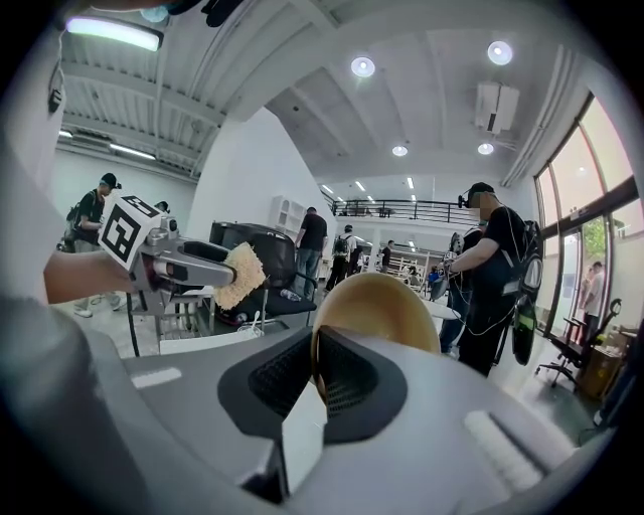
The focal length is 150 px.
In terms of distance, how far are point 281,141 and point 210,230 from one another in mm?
2651

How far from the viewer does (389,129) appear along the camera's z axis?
448.4cm

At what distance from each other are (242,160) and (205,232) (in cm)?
160.9

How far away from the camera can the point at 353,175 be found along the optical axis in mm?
6829

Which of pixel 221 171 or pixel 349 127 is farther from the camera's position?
pixel 349 127

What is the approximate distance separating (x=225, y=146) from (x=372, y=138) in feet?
19.205

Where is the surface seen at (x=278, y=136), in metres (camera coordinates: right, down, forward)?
(-0.890, -2.570, 2.898)

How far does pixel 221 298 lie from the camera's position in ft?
0.615

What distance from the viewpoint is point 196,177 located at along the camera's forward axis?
3478 mm

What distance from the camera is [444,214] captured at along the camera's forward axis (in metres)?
4.755

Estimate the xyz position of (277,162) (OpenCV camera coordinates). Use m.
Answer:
(-0.901, -1.954, 3.047)

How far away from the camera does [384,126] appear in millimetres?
4435

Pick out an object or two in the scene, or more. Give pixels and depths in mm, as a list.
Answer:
- bowl (386, 302): 142 mm

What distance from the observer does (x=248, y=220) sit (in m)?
2.780

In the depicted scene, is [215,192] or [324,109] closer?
[215,192]

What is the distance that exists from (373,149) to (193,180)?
6.876 metres

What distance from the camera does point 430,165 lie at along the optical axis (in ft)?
15.956

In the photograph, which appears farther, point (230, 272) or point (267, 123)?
point (267, 123)
